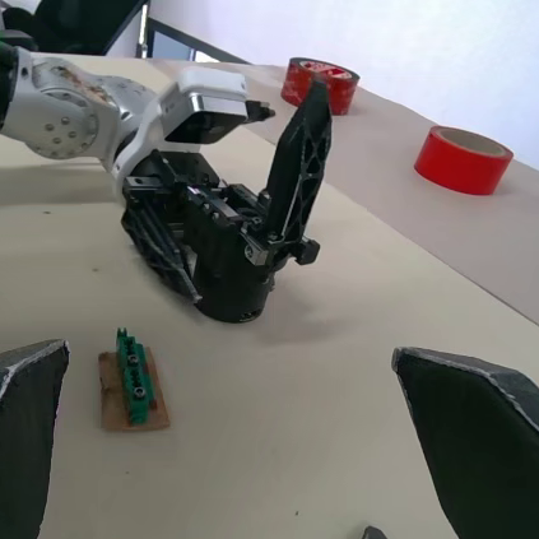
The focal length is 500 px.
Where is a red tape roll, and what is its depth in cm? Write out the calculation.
Pixel: (465, 162)
Edge pixels: (423, 145), (501, 177)
Apparent size = √((501 − 423)² + (177 − 145)²) = 84 px
Real size ≈ 9.2 cm
Distance = focal length × real size ÷ apparent size = 500 × 9.2 ÷ 84 = 54.8 cm
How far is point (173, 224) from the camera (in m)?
0.313
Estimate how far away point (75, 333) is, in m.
0.262
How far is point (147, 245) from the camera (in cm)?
30.0
